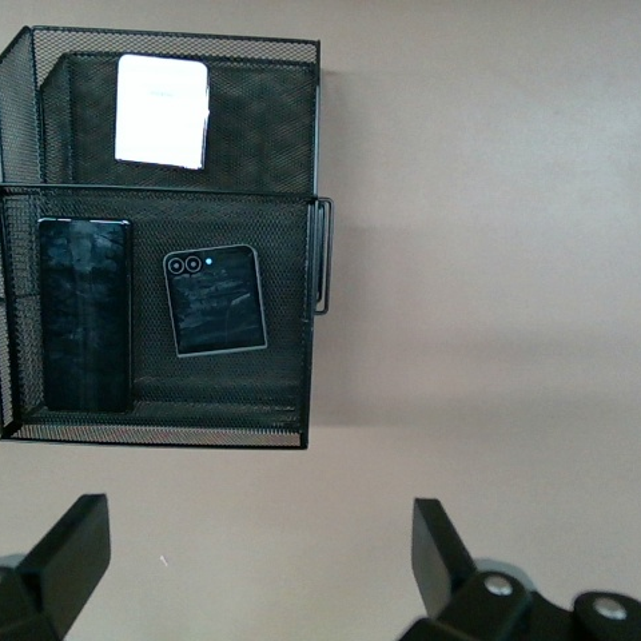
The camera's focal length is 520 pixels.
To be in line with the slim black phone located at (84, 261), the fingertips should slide 7 in left.
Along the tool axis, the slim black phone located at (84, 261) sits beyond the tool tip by 12 in.
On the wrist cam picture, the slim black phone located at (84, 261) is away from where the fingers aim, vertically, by 3 in up.
